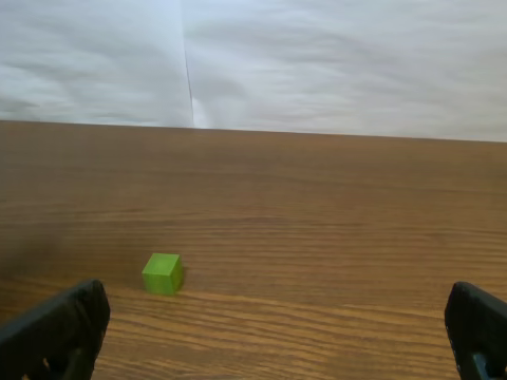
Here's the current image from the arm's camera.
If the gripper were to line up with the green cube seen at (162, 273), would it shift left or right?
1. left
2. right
1
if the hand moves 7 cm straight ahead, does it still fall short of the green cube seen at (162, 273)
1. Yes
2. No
1
